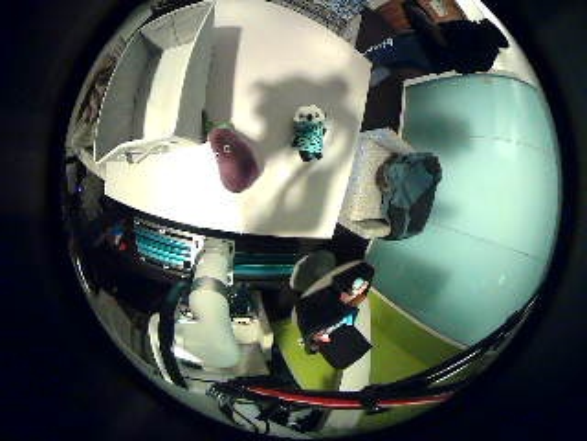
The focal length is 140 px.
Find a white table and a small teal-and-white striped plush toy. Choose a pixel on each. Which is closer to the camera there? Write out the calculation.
White table: pixel (303, 197), depth ≈ 41.7 cm
Small teal-and-white striped plush toy: pixel (310, 131), depth ≈ 33.7 cm
Depths: 33.7 < 41.7
Answer: small teal-and-white striped plush toy
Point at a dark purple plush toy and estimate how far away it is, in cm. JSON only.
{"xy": [235, 158], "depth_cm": 24.0}
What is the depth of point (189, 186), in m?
0.263
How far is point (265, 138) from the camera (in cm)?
33.6
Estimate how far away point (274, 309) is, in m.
1.332
